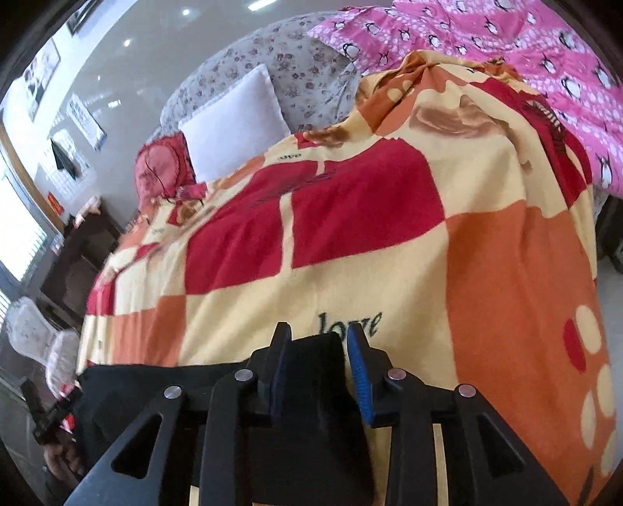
At what distance from the camera does the surface at (x=220, y=86) appear? In m, please.
0.628m.
Assess if the surface at (x=257, y=88) is at a larger distance from the camera than the surface at (x=294, y=382). (Y/N)
Y.
how far away is the surface at (x=508, y=337) from the camera in this shot
In m, please.
0.099m.
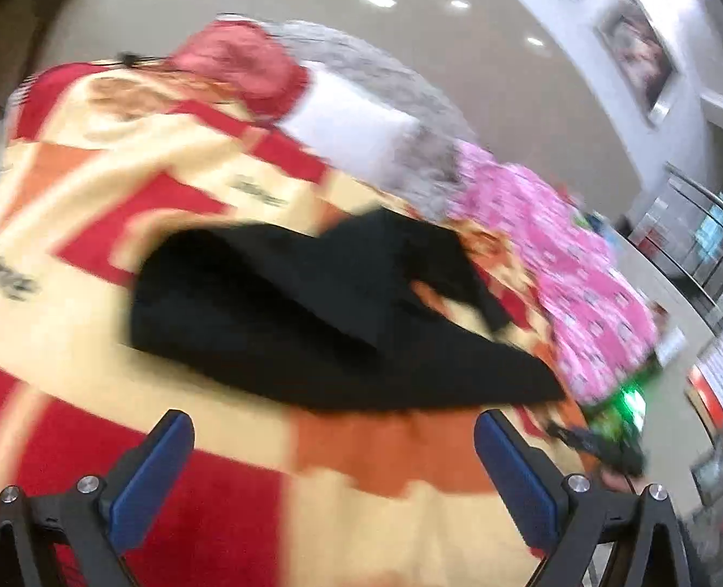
At what distance from the camera does the surface at (x=465, y=392) appear? In m, please.
0.303m.
Assess if the surface at (x=401, y=251) is at a larger distance from the camera than the surface at (x=142, y=484). (Y/N)
Y.
how far away is the surface at (x=265, y=415) from the camera in this shot
In m, please.
0.169m.
